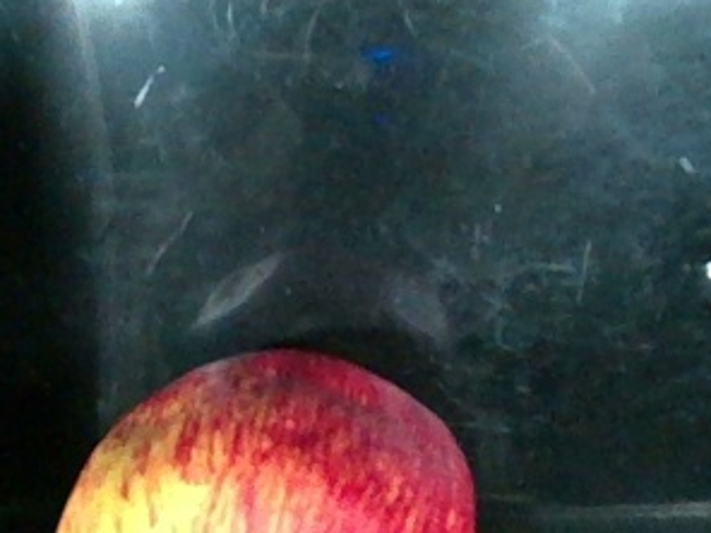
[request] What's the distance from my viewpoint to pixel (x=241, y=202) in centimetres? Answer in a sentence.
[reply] The camera is separated from pixel (x=241, y=202) by 17.0 centimeters.
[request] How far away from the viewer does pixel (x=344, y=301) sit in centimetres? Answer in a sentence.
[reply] The camera sees pixel (x=344, y=301) at a depth of 17.4 centimeters.
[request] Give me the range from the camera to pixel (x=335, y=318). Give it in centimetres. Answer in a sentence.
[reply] Pixel (x=335, y=318) lies at roughly 17.5 centimeters from the camera.
